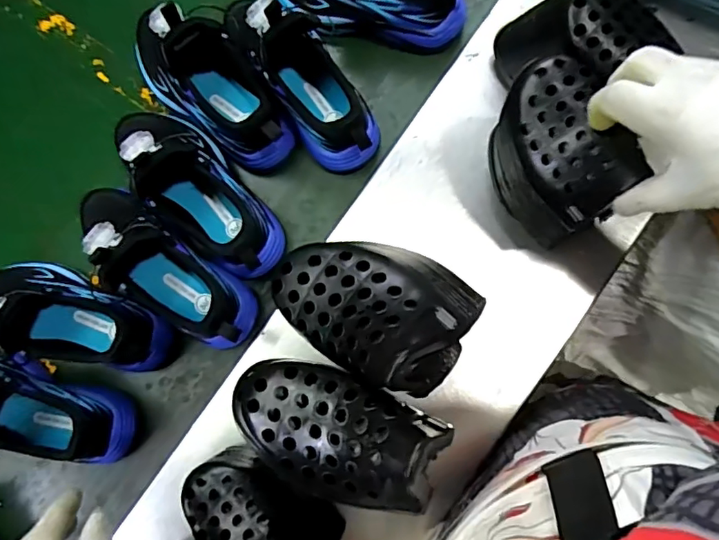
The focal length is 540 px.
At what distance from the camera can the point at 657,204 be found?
344mm

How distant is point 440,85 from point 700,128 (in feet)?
0.940

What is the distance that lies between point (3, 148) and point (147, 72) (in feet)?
0.678

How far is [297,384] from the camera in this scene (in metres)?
0.353

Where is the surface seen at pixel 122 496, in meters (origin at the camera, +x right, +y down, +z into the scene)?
(-0.234, 0.223, 0.525)

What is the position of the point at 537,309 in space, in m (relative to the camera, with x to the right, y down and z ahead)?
(0.171, 0.037, 0.521)

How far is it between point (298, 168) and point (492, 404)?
303 millimetres

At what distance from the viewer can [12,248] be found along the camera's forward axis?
58.9 centimetres

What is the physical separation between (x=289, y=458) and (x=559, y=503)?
0.167 m

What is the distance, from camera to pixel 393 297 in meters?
0.358

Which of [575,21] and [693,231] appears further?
[693,231]

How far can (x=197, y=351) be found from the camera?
21.45 inches

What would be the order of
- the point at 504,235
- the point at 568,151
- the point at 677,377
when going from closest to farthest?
the point at 568,151, the point at 504,235, the point at 677,377

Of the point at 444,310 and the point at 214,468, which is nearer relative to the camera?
the point at 444,310

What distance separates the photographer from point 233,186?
505 mm

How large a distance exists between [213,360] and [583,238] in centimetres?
37.4

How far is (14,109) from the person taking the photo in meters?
0.612

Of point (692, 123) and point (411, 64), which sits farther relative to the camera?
point (411, 64)

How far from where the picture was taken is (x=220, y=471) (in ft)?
1.477

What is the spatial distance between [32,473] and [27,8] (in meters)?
0.519

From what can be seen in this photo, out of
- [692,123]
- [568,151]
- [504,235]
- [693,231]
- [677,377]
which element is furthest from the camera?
[677,377]

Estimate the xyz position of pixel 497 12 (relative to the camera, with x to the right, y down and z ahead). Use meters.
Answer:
(0.141, -0.262, 0.554)

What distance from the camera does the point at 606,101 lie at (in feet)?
1.121
